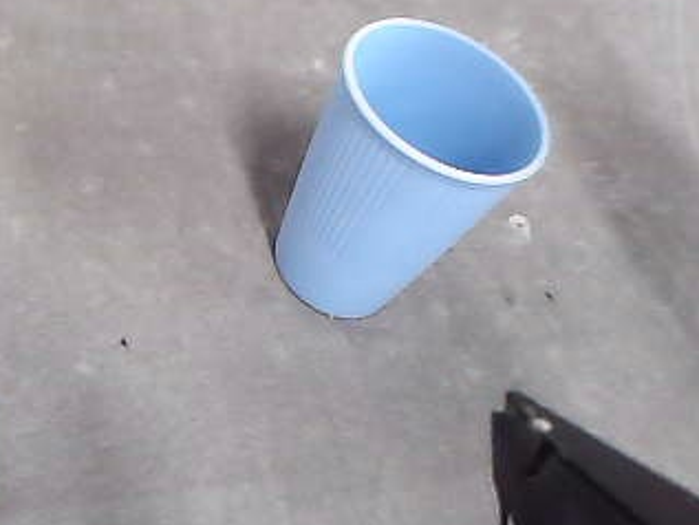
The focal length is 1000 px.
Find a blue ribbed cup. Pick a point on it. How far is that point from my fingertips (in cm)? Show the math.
Where the fingertips would meet: at (243, 431), depth ~ 13.3 cm
Blue ribbed cup: at (431, 129), depth ~ 41.5 cm
Forward = object depth - fingertip depth = 41.5 - 13.3 = 28.2 cm
Right of the fingertips ~ 7.8 cm
Down from the fingertips ~ -6.8 cm
Total distance = sqrt(forward**2 + right**2 + down**2) = sqrt(28.2**2 + 7.8**2 + (-6.8)**2) = 30.0 cm
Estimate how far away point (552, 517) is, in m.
0.114
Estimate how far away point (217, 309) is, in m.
0.405
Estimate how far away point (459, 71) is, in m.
0.398
